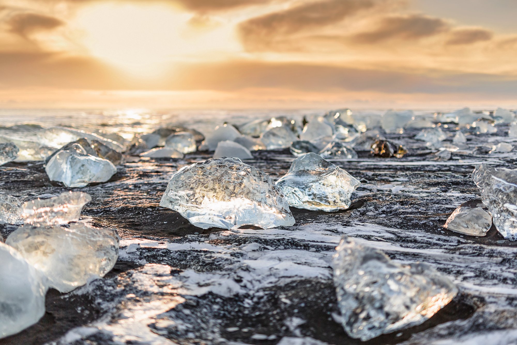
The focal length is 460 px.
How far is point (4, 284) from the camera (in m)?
0.844
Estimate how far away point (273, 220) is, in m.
1.283
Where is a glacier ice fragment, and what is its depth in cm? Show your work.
Position in the image: (227, 196)
Edge pixels: (167, 186), (288, 205)
Size in the image = √((288 - 167)² + (205 - 186)²) = 122 px
True size ≈ 35.0 cm
Distance from the camera = focal length · true size / size in the image = 460 · 35.0 / 122 = 132.0 cm
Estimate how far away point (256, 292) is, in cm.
94.2
